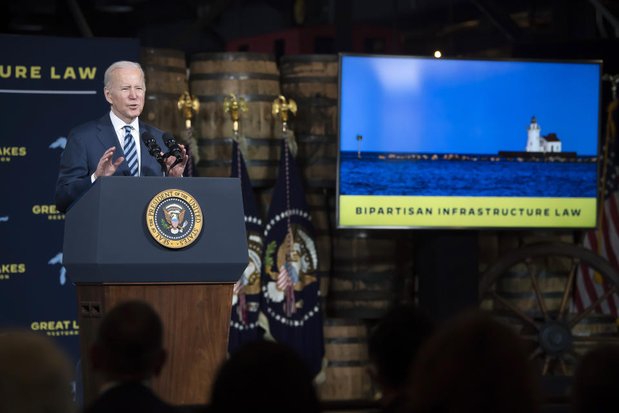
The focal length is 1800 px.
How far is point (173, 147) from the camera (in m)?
6.164
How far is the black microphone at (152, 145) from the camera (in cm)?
610.9
